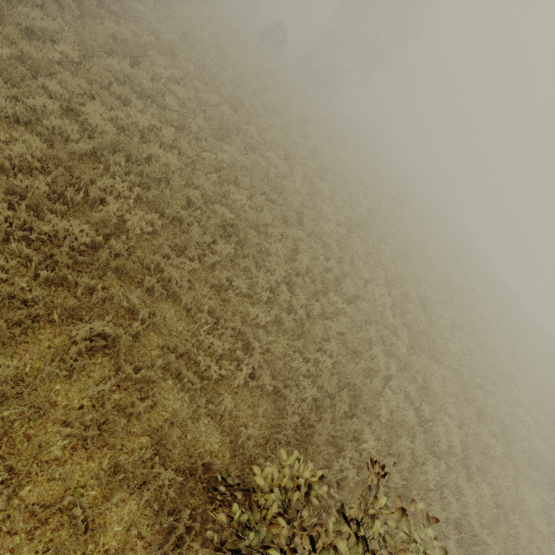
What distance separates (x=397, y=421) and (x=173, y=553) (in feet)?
18.2

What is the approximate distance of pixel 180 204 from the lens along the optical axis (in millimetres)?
6902

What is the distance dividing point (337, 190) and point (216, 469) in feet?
44.4

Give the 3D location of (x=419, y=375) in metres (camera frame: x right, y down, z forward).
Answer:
(4.61, 3.17, 9.02)

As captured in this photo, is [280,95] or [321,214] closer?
[321,214]

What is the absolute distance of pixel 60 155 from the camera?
521cm

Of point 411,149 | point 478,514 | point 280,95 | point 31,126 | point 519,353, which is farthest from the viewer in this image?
point 411,149

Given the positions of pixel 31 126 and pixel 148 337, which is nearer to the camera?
pixel 148 337

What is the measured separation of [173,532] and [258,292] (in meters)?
4.52

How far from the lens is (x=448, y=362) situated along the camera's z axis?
10.5 meters

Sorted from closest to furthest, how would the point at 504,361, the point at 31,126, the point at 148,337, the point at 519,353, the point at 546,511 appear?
the point at 148,337 → the point at 31,126 → the point at 546,511 → the point at 504,361 → the point at 519,353

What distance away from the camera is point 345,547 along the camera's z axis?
8.05 ft

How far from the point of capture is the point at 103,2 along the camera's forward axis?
1112 centimetres

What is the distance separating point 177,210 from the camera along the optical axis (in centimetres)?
663

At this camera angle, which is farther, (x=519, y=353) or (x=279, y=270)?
(x=519, y=353)

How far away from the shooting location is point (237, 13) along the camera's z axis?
1251 inches

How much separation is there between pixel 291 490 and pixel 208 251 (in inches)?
192

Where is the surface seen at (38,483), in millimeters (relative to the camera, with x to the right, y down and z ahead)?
(-2741, 2363, 3184)

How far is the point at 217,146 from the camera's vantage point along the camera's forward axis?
929 centimetres

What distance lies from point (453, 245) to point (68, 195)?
97.4ft
